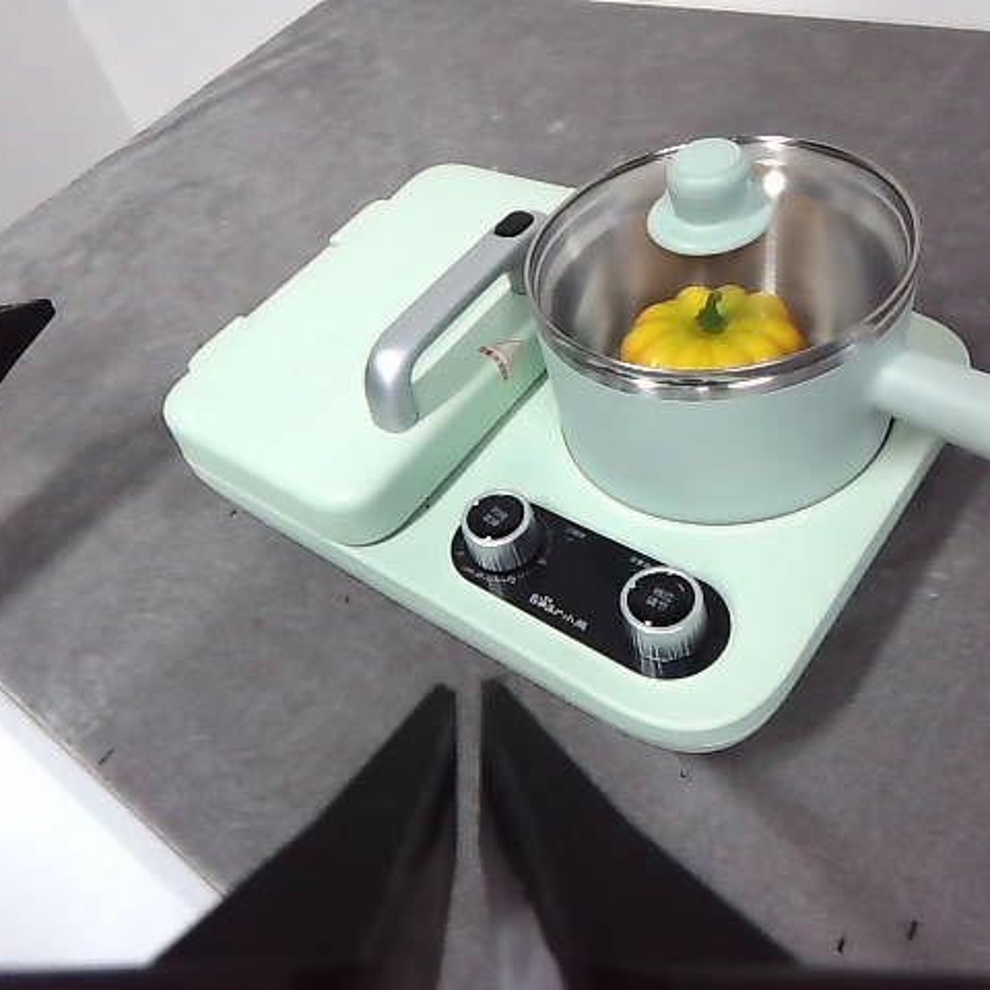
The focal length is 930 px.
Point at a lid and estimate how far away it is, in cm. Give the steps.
Location: (788, 217)
Endpoints: (533, 297), (916, 234)
Size in pixels = sqrt((916 - 533)^2 + (297 - 234)^2) = 388 px
Actual size: about 15.4 cm
Distance from the camera = focal length * actual size / size in pixels = 930 * 15.4 / 388 = 36.9 cm
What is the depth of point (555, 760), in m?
0.099
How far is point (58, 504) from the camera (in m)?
0.611
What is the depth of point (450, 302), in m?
0.445
